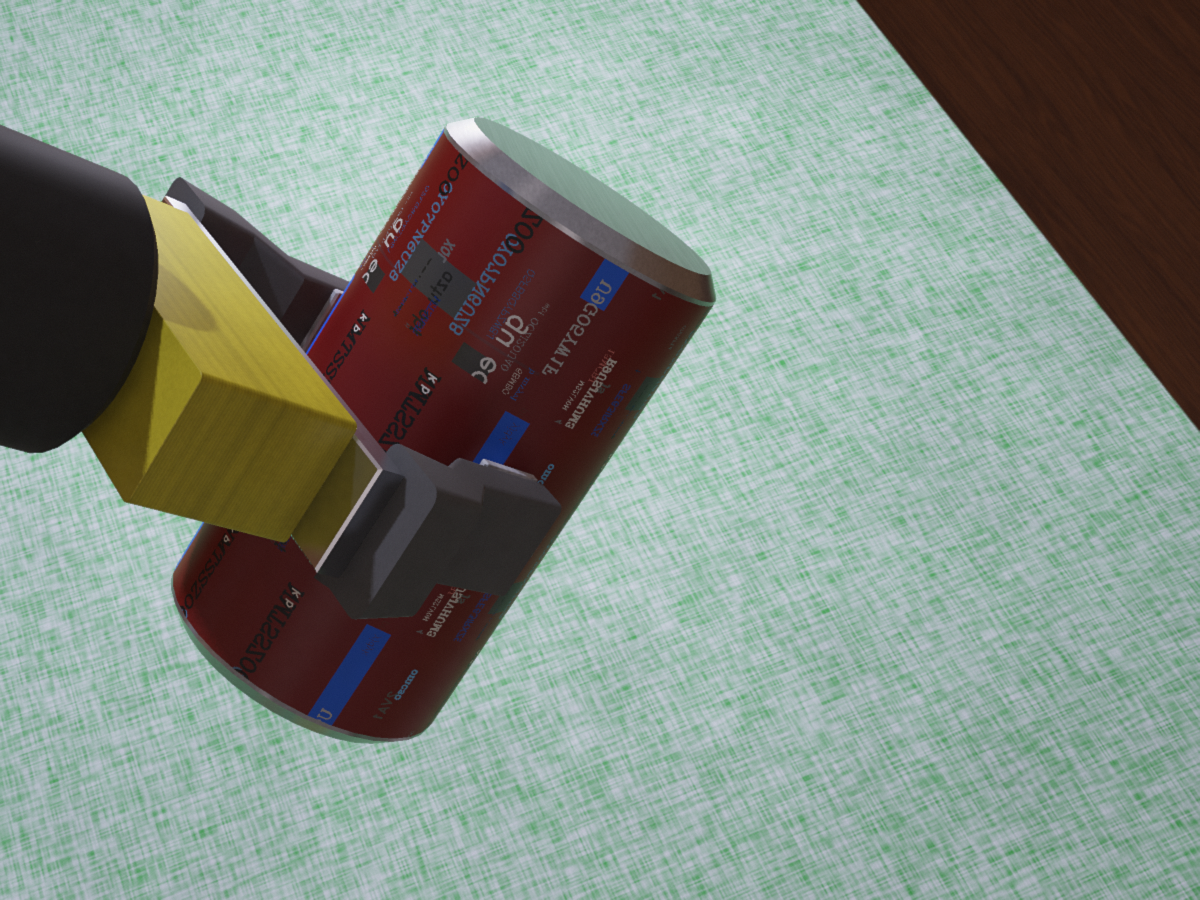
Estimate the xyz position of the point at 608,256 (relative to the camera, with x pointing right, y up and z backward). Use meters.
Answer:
(0.002, 0.037, -0.332)

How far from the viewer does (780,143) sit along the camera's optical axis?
0.910m

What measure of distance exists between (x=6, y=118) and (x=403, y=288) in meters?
0.652

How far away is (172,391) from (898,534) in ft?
1.701

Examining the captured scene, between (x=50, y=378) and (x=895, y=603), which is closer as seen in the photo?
(x=50, y=378)

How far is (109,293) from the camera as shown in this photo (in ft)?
0.944

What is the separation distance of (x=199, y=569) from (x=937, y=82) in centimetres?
211.4

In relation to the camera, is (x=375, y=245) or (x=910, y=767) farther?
(x=910, y=767)

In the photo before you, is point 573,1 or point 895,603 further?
point 573,1

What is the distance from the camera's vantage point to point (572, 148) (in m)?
0.907

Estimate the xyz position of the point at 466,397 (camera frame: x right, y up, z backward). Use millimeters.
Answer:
(-26, 10, -339)

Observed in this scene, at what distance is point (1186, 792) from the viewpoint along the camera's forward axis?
69.1cm

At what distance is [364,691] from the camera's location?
35.9 cm

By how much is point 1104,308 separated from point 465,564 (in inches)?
74.44

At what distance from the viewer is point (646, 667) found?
2.373ft

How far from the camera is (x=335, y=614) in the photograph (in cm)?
35.2

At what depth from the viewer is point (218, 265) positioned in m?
0.340
